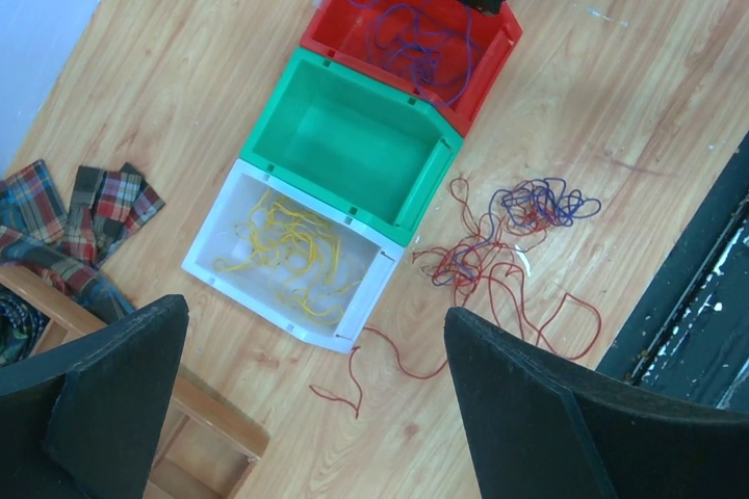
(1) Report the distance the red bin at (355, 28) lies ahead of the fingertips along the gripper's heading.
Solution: roughly 0.430 m
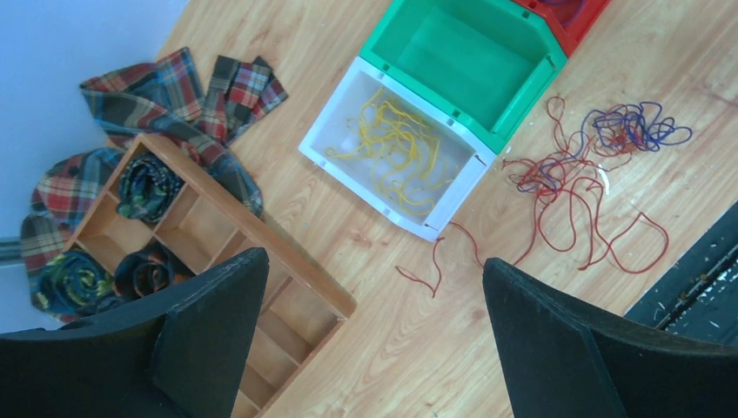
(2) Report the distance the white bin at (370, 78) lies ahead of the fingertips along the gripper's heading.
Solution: roughly 0.289 m
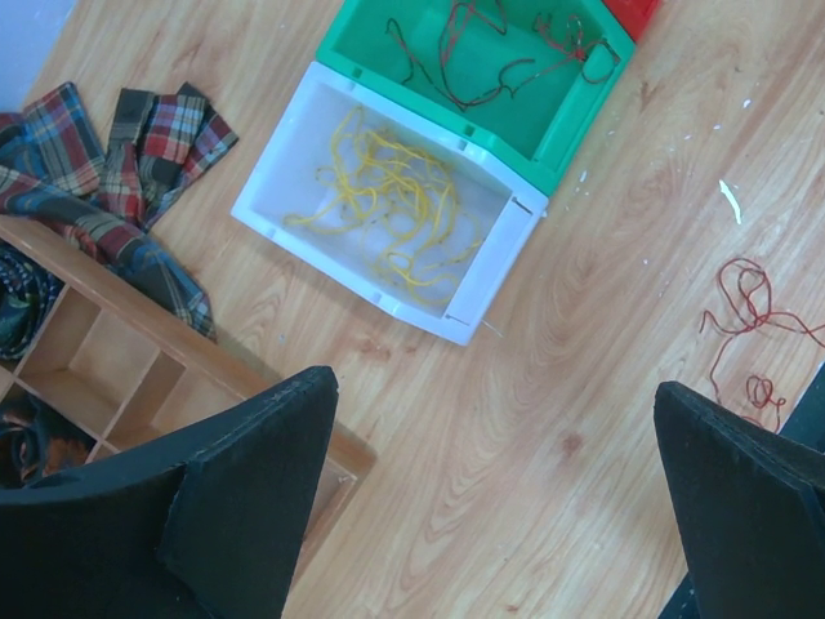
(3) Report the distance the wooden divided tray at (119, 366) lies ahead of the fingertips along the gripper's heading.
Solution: roughly 0.169 m
